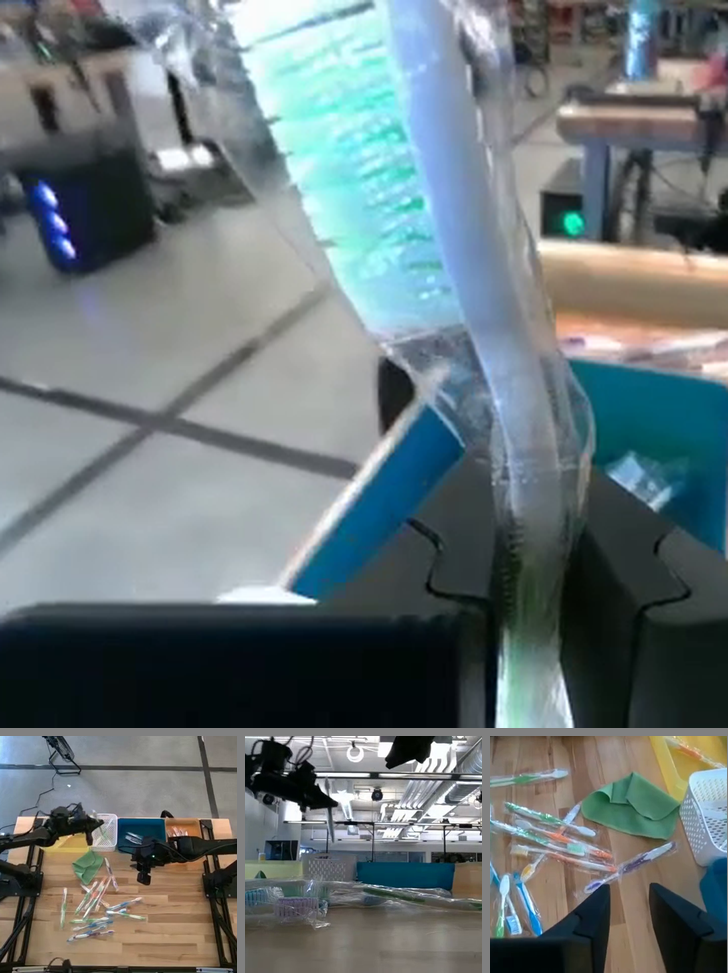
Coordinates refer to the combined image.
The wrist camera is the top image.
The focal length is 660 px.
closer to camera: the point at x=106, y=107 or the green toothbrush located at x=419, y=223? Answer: green toothbrush located at x=419, y=223
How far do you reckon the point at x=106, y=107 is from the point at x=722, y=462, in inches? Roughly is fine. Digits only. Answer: 148
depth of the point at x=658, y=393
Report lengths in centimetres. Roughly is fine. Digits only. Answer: 41
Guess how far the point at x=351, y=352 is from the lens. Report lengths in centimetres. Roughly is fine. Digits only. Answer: 240
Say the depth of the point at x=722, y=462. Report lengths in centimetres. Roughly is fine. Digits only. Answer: 35
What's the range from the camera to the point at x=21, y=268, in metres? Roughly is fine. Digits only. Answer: 3.39
